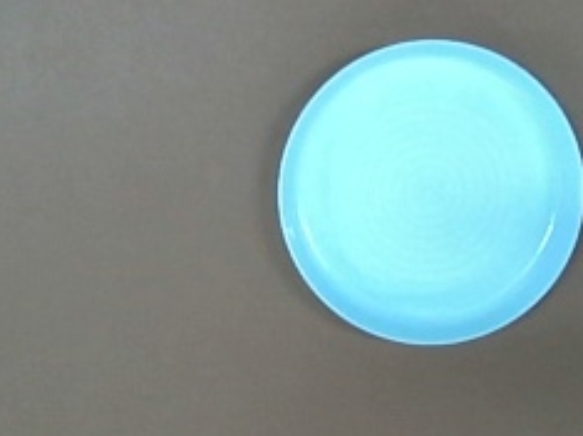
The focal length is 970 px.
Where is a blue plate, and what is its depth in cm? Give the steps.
Position in the image: (432, 164)
Edge pixels: (431, 40), (431, 343)
Size in the image = 343 - 40 = 303 px
Real size ≈ 18.6 cm
Depth = focal length × real size / size in the image = 970 × 18.6 / 303 = 59.5 cm
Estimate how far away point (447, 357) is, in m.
0.614
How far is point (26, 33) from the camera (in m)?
0.591
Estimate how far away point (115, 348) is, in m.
0.610
